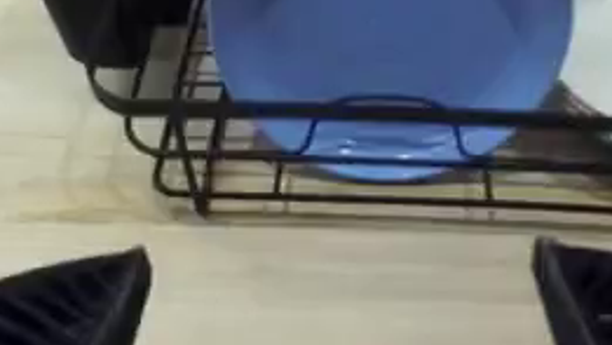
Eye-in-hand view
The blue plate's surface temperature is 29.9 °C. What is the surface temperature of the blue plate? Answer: 29.9 °C
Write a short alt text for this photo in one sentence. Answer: A blue plate stands in a black wire dish rack on a light wood-look surface.
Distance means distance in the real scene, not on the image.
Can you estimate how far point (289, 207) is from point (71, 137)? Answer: 137 mm
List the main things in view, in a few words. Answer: Blue plate, black wire rack, black container, gripper fingers, light surface
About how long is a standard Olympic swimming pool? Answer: A standard Olympic swimming pool is 50 metres long.
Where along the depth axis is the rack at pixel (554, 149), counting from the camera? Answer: 482 mm
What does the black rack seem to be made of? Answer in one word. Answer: Metal
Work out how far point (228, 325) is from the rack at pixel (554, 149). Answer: 209 mm
